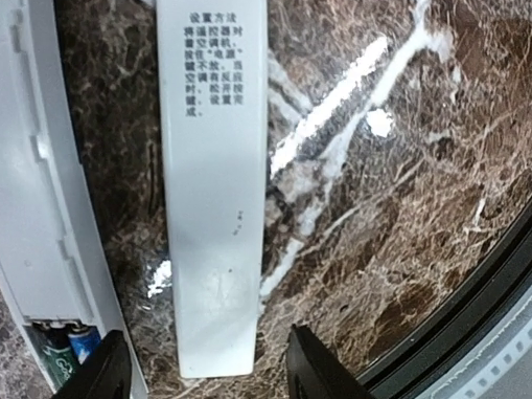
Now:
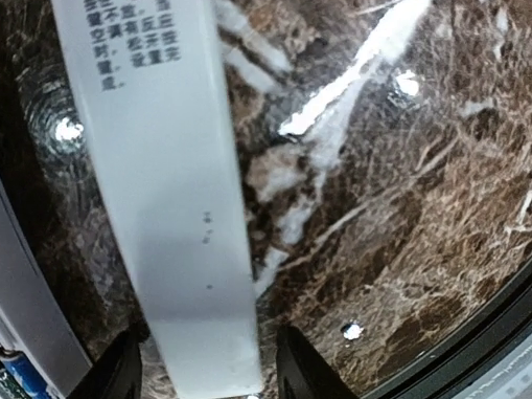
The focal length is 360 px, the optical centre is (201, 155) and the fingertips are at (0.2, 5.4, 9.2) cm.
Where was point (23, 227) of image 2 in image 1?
[98, 224]
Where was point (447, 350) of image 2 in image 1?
[424, 335]
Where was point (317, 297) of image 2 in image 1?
[323, 281]
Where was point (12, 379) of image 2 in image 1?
[73, 357]
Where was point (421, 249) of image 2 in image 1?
[399, 242]
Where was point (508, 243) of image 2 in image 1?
[467, 241]
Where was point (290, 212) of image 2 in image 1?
[306, 210]
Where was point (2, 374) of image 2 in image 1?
[65, 353]
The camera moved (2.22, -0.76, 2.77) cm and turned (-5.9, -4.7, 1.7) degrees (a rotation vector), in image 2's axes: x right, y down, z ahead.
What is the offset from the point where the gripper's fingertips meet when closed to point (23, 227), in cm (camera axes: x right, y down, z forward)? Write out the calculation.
Match in image 1: (98, 224)
Lens distortion: too large to triangulate
Depth ≈ 8.3 cm
Right of the camera ≈ -4.5 cm
Down from the camera ≈ 1.8 cm
Offset = (right, down, depth) - fingertips = (-4.5, 1.8, 8.3) - (0.2, 5.4, 9.2) = (-4.7, -3.6, -0.9) cm
Between the fingers? no
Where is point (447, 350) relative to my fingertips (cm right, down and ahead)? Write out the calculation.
Match in image 1: (424, 335)
Lens distortion: too large to triangulate
Depth ≈ 10.1 cm
Right of the camera ≈ 9.5 cm
Down from the camera ≈ 7.5 cm
Offset = (right, down, depth) - fingertips = (9.5, 7.5, 10.1) - (0.2, 5.4, 9.2) = (9.3, 2.1, 0.9) cm
Between the fingers? no
